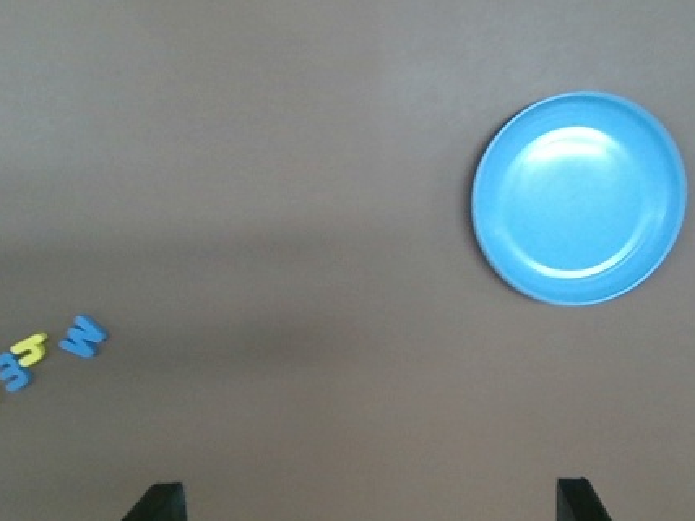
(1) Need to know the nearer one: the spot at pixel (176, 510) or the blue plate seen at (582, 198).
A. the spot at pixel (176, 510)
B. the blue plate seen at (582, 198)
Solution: A.
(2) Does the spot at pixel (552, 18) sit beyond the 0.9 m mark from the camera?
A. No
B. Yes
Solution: A.
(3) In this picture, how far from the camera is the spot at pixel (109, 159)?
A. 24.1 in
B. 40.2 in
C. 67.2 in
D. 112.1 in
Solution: A.
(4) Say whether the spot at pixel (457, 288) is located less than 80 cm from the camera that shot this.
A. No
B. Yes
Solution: B.
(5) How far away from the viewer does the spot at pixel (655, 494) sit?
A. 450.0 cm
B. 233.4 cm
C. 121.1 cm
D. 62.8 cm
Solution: D.
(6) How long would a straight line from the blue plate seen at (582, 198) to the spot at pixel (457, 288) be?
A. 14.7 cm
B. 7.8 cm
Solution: A.
